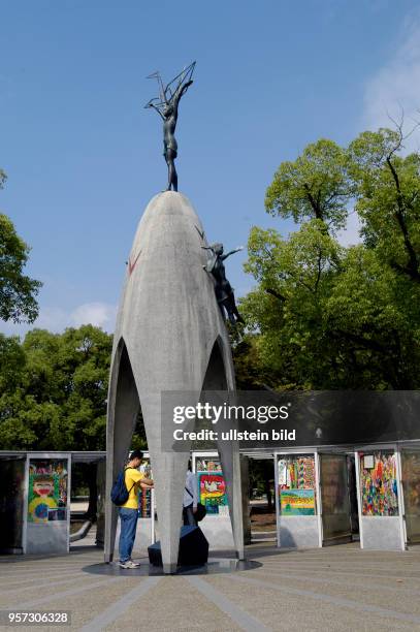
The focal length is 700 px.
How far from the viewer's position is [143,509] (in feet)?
60.9

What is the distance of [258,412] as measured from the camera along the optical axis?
3234cm

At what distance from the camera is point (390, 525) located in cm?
1630

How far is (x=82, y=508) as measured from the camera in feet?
164

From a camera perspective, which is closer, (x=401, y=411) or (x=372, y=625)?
(x=372, y=625)

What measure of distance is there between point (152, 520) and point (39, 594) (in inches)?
395

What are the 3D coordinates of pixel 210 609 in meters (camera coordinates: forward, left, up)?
(7.30, 0.00, -3.07)

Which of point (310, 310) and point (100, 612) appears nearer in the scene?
point (100, 612)

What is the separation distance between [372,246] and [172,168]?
518 inches

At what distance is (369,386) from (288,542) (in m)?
9.11

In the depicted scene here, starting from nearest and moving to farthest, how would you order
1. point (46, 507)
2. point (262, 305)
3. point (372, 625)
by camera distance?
point (372, 625)
point (46, 507)
point (262, 305)

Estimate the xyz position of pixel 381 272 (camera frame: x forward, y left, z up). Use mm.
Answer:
(22953, -5636, 1443)

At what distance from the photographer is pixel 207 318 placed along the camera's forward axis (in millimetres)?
12070

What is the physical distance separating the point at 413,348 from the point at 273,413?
994cm

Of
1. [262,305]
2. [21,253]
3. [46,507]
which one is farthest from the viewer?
[262,305]

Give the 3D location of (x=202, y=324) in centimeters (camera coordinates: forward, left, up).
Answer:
(1192, 12, -15)

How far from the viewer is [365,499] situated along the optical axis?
17109 mm

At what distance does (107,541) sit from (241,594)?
16.0ft

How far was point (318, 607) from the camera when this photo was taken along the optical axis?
24.0 ft

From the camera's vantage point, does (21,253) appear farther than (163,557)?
Yes

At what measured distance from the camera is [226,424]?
41.3ft

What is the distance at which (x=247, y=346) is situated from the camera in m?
36.1

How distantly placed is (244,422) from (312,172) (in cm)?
1241
